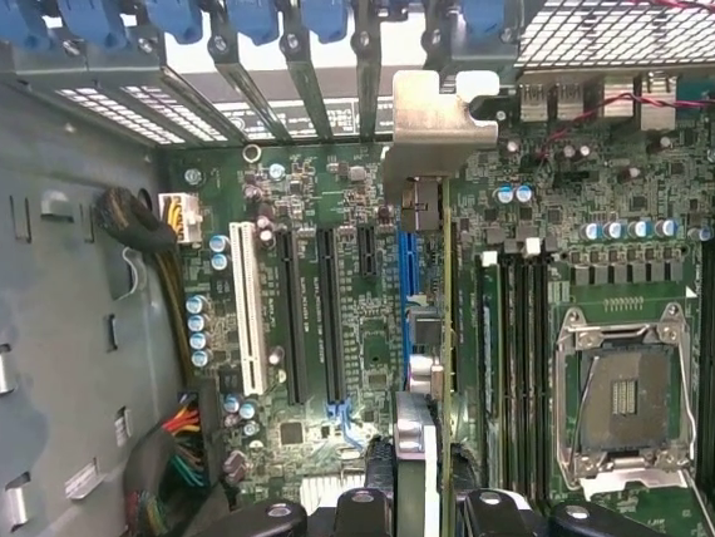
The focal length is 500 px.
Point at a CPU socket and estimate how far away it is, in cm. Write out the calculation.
Pixel: (624, 408)
Opposite edges: (620, 323), (627, 484)
Span in pixels = √((627 − 620)² + (484 − 323)²) = 161 px
Real span ≈ 8.8 cm
Depth = focal length × real span ÷ span in pixels = 500 × 8.8 ÷ 161 = 27.3 cm
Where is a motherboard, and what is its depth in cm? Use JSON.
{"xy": [617, 254], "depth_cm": 26.1}
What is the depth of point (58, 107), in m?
0.168
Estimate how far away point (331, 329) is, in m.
0.256
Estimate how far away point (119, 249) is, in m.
0.206
